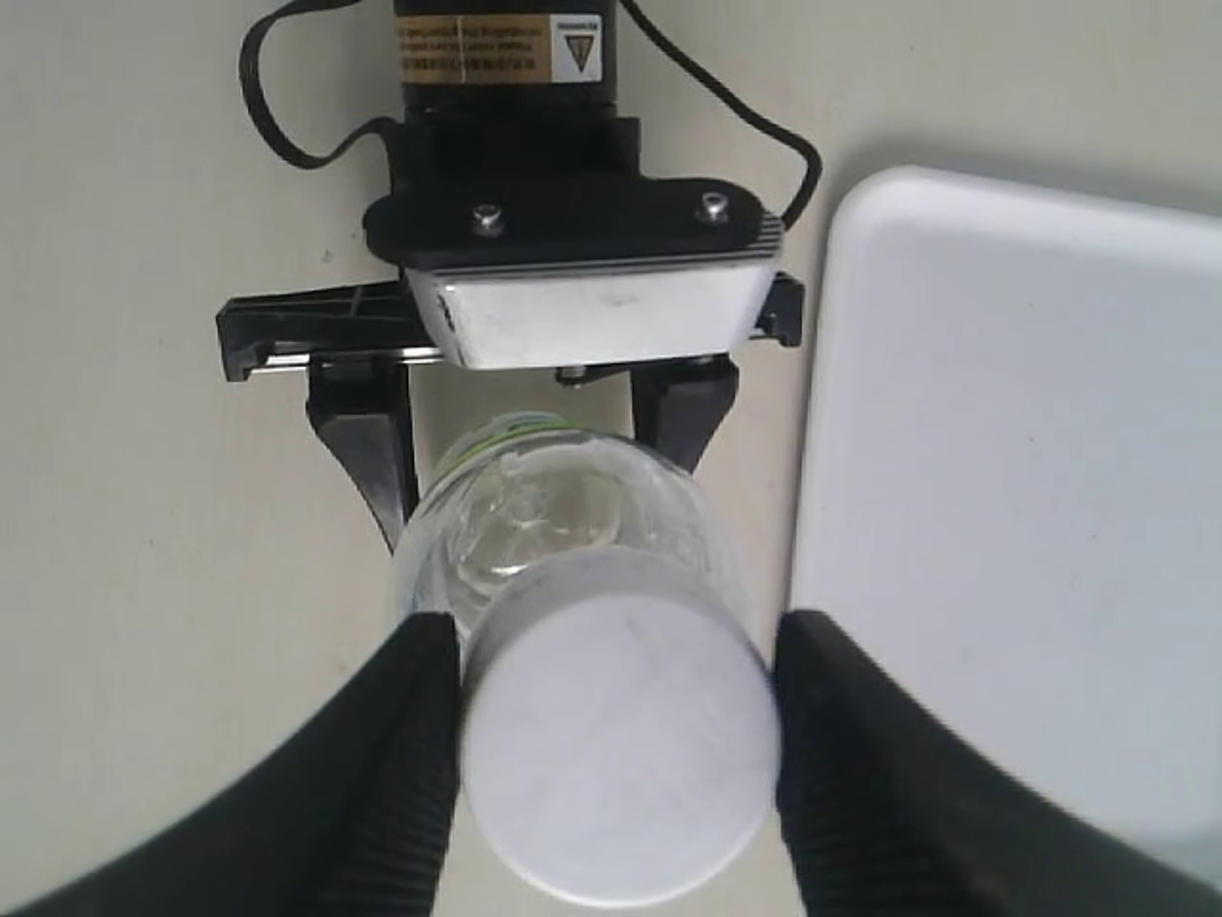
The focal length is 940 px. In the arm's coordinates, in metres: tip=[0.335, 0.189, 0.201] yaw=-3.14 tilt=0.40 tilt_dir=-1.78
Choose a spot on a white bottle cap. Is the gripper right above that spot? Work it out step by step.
White bottle cap: at (604, 692)
Spot straight below the gripper: (546, 533)
Error right in the picture: about -0.004 m
Error up in the picture: about 0.005 m (as if seen from straight overhead; perspective puts the point's pixel below the landing spot)
Picture right, in the arm's axes = (cos(yaw), sin(yaw)) = (cos(-3.14), sin(-3.14)) = (-1.000, -0.002)
Picture up, in the arm's axes = (-sin(yaw), cos(yaw)) = (0.002, -1.000)
Move = error right * picture right + error up * picture up = -0.004 * (-1.000, -0.002) + 0.005 * (0.002, -1.000) = (0.004, -0.005) m
Target = tip + move = (0.335, 0.189) + (0.004, -0.005) = (0.339, 0.184) m
Length of the move = sqrt(0.004^2 + (-0.005)^2) = 0.006 m
Lined up (within 0.02 m)? 0.006 < 0.02, so yes
